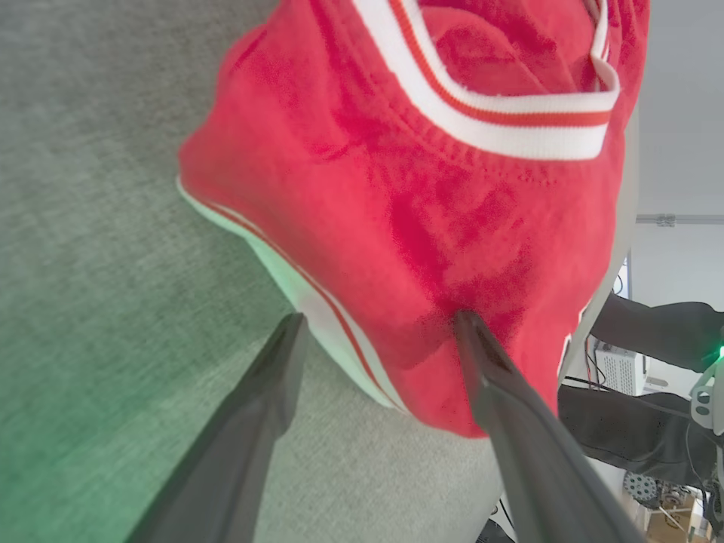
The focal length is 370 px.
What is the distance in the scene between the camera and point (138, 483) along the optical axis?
0.102m

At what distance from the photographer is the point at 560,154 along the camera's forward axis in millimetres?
103

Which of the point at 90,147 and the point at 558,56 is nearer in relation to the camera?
the point at 90,147

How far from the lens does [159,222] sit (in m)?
0.100

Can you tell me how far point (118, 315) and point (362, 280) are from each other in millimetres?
62

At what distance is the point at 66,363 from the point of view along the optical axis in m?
0.090

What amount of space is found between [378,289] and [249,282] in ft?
0.142

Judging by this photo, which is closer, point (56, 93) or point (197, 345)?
point (56, 93)

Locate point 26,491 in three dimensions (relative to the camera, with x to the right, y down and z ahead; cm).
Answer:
(-7.7, 5.1, 8.7)

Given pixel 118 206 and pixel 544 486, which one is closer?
pixel 544 486

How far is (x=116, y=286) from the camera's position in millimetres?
95

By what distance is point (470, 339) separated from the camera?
0.092 meters

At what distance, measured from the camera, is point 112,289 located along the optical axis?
0.310ft

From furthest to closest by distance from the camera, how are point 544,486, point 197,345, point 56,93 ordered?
point 197,345 → point 56,93 → point 544,486

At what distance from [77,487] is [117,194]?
0.073 meters

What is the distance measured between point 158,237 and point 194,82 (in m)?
0.044

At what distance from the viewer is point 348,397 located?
15.1 centimetres

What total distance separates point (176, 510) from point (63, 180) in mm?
76

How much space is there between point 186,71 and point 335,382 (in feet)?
0.370

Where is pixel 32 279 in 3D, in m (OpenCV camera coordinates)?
(-0.073, 0.002, 0.084)

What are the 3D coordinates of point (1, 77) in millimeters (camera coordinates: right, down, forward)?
(-77, -41, 78)

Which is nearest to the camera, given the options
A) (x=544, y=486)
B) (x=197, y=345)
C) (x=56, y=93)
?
(x=544, y=486)

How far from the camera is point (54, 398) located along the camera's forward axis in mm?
89
